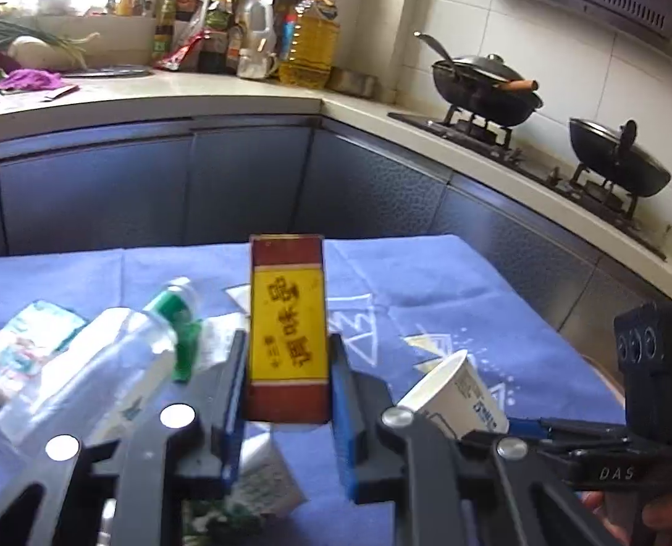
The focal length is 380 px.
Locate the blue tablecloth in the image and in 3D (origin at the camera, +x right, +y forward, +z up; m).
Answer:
(435,286), at (0.122, 0.459, -0.017)

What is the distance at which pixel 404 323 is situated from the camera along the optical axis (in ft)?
1.258

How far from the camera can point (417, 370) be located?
33.4cm

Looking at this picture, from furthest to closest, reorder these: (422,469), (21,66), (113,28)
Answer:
(113,28)
(21,66)
(422,469)

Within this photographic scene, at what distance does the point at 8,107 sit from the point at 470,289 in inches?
27.68

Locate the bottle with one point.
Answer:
[95,379]

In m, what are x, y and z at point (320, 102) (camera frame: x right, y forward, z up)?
(-0.031, 0.896, 0.429)

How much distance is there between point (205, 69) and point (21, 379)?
1063 mm

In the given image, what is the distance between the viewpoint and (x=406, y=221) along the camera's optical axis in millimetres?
889

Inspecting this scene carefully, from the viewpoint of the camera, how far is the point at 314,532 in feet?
0.661

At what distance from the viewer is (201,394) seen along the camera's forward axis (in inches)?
3.58

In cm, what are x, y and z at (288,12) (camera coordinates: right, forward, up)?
(-12.4, 98.0, 81.0)

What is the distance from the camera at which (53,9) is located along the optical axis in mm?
610

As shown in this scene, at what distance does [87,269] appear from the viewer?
32.7 centimetres

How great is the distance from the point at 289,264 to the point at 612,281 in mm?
789

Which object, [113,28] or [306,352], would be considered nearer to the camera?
[306,352]

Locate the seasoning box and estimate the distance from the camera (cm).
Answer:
(288, 327), 11.3 cm

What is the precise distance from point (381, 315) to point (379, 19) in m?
1.222

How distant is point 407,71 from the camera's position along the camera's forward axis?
4.135ft

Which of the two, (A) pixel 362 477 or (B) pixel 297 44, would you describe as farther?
(B) pixel 297 44
